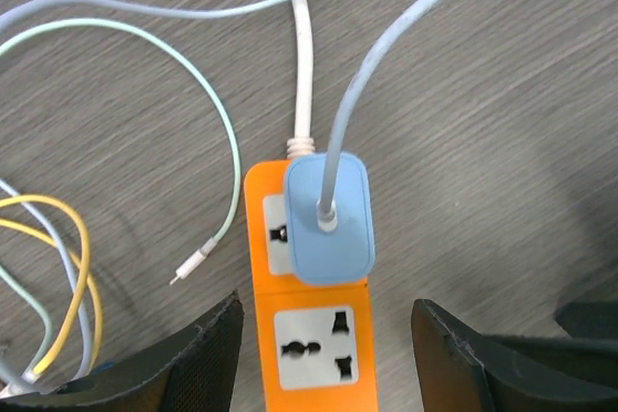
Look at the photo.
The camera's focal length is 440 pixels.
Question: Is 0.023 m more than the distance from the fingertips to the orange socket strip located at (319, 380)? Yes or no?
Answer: No.

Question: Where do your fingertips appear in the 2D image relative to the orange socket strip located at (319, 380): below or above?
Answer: Above.

